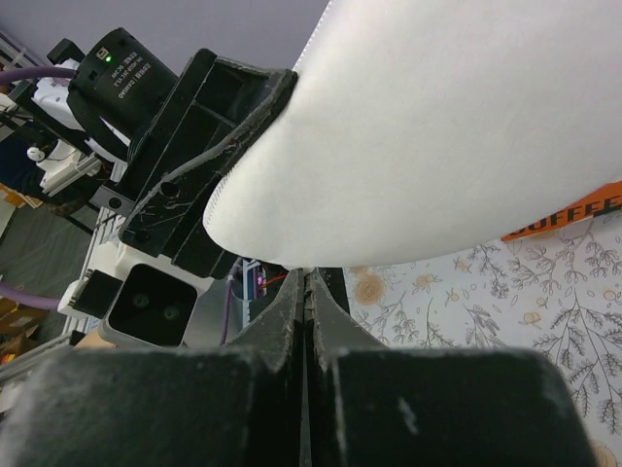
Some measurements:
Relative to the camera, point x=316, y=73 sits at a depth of 110 millimeters.
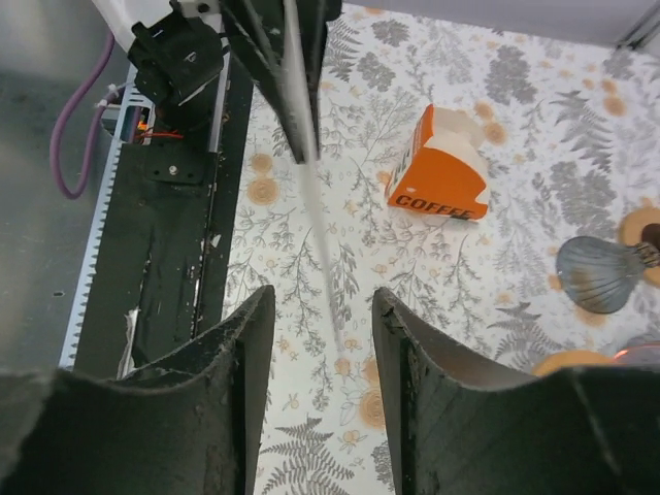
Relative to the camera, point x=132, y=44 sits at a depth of 388 millimeters.
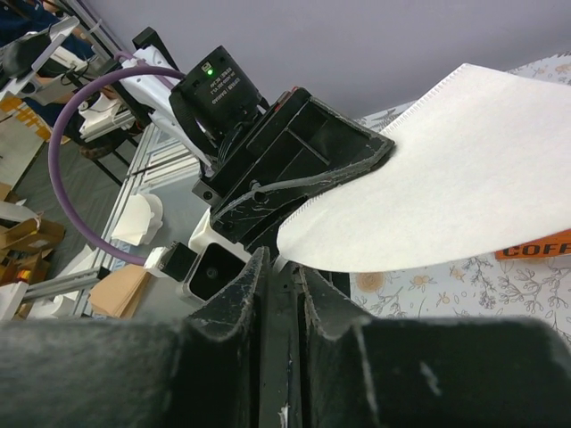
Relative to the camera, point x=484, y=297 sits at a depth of 419 millimeters.
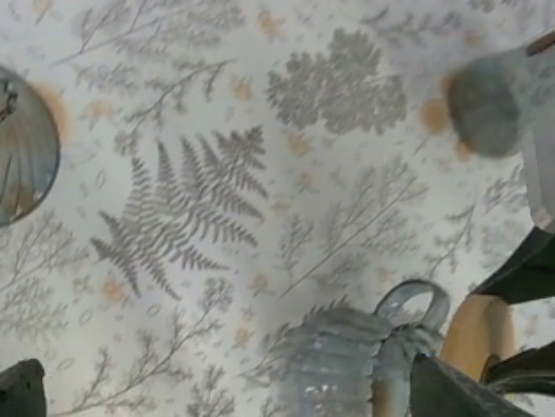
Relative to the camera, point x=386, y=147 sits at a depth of 574 millimeters.
